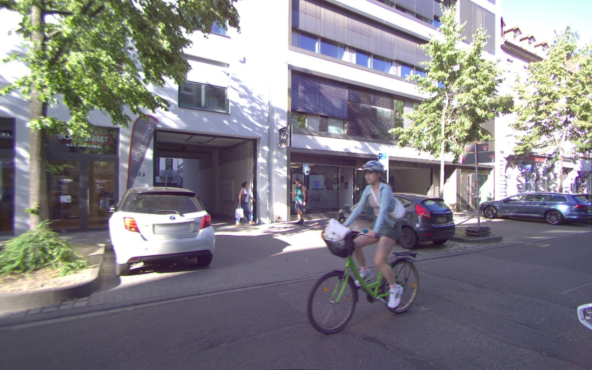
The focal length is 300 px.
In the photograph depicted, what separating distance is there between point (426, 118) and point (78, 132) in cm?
1129

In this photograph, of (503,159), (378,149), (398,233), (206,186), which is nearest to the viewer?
(398,233)

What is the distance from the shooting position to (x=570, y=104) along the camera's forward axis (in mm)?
15064

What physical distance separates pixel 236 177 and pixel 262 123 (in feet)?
12.8

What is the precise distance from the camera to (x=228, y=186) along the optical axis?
641 inches

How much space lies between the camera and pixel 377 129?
1670cm

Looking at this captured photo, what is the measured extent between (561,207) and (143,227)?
1712 cm

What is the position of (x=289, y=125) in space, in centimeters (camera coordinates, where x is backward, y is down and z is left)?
(-1233, -241, 37)

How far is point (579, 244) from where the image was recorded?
27.9ft

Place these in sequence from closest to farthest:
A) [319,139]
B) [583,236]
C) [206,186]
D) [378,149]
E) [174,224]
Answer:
1. [174,224]
2. [583,236]
3. [319,139]
4. [378,149]
5. [206,186]

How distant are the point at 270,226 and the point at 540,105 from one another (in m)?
15.4

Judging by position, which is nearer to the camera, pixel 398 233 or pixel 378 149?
pixel 398 233

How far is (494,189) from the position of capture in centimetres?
2236

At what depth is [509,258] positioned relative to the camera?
6.88m

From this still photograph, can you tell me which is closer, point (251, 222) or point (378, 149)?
point (251, 222)

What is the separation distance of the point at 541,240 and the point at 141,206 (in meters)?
11.2

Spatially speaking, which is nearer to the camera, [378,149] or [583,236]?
[583,236]

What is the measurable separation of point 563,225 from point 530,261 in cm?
875

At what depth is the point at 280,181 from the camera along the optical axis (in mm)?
13289

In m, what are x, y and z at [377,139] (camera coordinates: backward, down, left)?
(-16.26, -2.46, -4.24)

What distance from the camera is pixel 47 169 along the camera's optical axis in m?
5.54

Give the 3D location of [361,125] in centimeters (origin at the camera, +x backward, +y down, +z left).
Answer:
(-1612, -316, -336)

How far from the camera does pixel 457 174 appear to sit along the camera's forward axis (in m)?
20.2
